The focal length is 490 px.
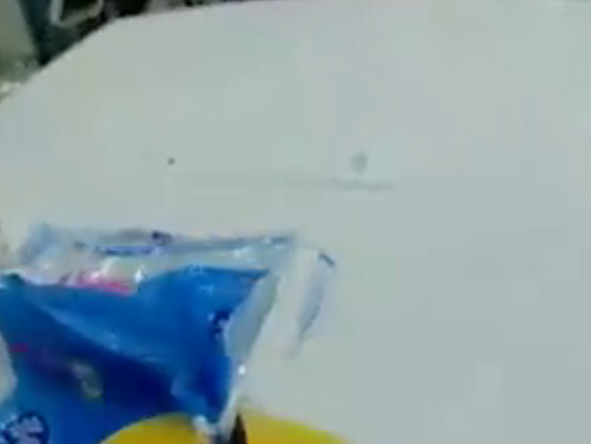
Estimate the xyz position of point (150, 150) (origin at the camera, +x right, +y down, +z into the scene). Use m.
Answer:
(-0.160, -0.079, 0.521)

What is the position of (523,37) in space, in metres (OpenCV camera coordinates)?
(0.334, -0.254, 0.610)

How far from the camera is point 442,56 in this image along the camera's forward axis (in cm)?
59.0

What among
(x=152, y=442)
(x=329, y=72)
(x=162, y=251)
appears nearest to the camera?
(x=152, y=442)

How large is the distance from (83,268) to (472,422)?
1.024ft

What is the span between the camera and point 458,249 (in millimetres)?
343

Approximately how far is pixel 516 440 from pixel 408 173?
250mm

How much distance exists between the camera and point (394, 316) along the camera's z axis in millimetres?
310

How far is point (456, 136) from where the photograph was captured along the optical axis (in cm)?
45.1

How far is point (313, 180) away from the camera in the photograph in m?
0.433

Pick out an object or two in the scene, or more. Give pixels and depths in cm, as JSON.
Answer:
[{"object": "tabletop", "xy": [580, 231], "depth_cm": 33.3}, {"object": "blue packet", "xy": [113, 341], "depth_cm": 12.1}]

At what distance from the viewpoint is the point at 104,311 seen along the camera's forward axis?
0.129 metres

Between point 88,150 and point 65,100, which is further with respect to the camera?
point 65,100

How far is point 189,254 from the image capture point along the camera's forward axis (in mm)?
376

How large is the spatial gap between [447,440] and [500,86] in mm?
415

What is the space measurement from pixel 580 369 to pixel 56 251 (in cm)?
41.1

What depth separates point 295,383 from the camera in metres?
0.283
